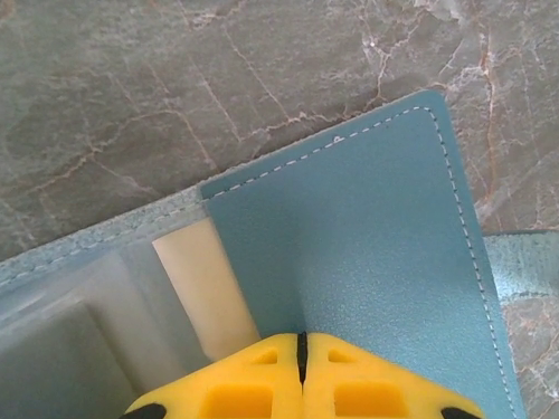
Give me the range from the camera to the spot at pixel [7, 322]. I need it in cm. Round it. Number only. 8
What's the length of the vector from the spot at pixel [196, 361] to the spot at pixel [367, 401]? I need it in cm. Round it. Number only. 3
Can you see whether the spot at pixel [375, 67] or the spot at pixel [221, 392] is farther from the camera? spot at pixel [375, 67]
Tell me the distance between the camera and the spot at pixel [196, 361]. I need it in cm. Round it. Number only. 9
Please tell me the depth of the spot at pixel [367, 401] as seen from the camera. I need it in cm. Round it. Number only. 7
